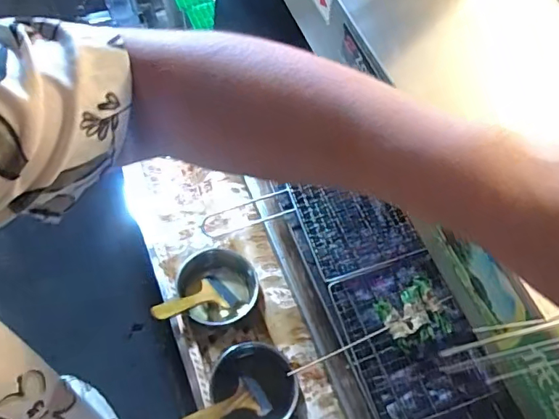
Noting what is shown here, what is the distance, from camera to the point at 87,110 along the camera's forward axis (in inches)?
10.24

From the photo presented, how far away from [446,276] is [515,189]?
206 millimetres

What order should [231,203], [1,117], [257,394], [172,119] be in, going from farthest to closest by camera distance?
[231,203], [257,394], [172,119], [1,117]

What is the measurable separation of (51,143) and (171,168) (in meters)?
0.764

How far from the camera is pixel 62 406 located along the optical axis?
1.004ft

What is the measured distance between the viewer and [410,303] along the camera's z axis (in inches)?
26.09

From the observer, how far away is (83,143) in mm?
267

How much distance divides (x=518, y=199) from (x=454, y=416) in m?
0.564

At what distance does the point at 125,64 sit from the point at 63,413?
211 mm

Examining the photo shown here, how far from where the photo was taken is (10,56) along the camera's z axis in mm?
250

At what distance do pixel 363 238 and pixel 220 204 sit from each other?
0.333 meters

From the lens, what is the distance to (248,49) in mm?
266

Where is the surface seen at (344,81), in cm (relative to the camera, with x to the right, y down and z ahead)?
(3.2, -6.3, 24.8)

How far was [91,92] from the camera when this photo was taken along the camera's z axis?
26.2 centimetres

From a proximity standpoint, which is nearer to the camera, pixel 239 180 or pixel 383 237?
pixel 383 237

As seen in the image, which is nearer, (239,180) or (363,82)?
(363,82)

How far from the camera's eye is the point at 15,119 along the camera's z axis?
242 mm

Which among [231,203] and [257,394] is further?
[231,203]

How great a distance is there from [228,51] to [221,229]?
690 millimetres

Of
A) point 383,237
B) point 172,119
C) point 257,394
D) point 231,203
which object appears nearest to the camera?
point 172,119

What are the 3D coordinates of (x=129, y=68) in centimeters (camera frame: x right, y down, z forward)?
(-8.2, -7.7, 27.5)

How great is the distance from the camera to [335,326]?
0.696 meters

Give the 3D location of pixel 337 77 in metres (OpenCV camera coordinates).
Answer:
(0.028, -0.065, 0.250)
